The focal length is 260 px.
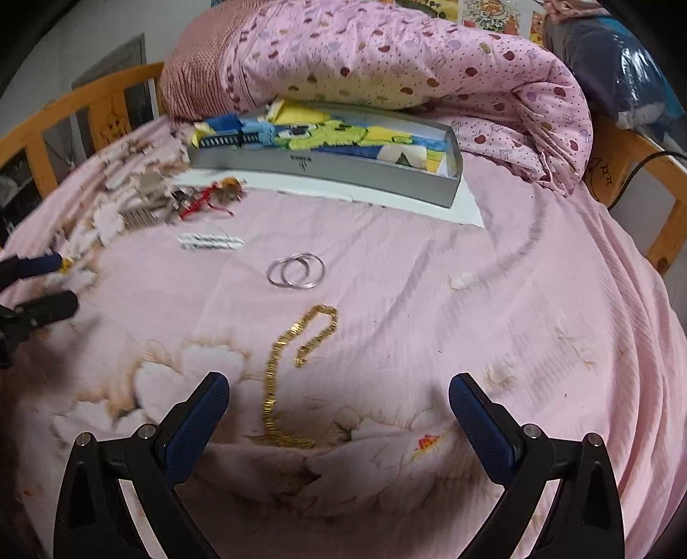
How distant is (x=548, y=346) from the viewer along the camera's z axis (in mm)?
135

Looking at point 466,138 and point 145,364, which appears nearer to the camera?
point 145,364

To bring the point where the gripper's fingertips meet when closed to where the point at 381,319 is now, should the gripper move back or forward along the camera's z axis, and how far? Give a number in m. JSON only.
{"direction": "forward", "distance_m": 0.026}

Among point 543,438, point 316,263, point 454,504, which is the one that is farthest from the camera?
point 316,263

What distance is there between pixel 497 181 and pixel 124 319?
0.449 m

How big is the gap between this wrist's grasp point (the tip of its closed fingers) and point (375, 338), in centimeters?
3.0

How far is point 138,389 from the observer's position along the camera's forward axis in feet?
0.381

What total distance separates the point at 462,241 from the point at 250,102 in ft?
1.542

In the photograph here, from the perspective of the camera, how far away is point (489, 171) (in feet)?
1.053

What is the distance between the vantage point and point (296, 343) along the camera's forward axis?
144 millimetres

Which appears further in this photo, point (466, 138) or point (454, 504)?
point (466, 138)

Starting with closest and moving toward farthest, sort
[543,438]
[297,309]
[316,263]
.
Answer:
[543,438] < [297,309] < [316,263]

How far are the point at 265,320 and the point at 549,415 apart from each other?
179 millimetres

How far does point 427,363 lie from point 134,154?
0.582 m

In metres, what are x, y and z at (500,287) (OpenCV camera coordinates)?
(0.119, -0.008, 0.170)

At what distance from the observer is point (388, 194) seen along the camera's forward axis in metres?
0.256

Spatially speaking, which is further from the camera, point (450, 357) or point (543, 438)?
point (450, 357)

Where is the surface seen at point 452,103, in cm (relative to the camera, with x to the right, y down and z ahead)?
(20.7, -35.6, 35.2)

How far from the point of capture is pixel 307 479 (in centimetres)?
8.8

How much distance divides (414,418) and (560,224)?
291mm

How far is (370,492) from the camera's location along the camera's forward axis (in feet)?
0.289

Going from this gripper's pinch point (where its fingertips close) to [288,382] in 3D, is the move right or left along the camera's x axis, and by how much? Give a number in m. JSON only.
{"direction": "left", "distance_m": 0.027}

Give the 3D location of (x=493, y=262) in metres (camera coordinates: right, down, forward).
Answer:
(0.127, -0.030, 0.189)

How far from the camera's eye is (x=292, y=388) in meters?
0.127

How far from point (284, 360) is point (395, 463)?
0.077 m

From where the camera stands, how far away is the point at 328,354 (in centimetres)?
14.0

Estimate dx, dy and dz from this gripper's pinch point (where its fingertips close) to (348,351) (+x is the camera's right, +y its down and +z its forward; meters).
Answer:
(0.004, -0.008, 0.013)
